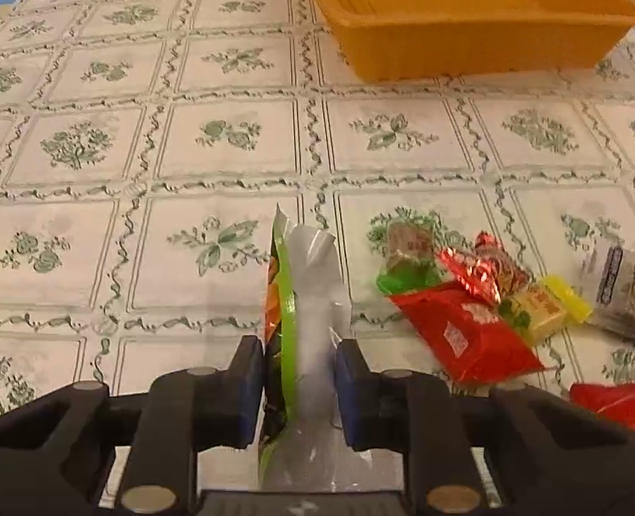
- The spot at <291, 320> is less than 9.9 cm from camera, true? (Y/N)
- N.
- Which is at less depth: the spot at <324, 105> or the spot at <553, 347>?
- The spot at <553, 347>.
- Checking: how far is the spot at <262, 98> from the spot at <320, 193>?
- 9.6 cm.
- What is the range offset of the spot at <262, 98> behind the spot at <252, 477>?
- 14.7 cm.
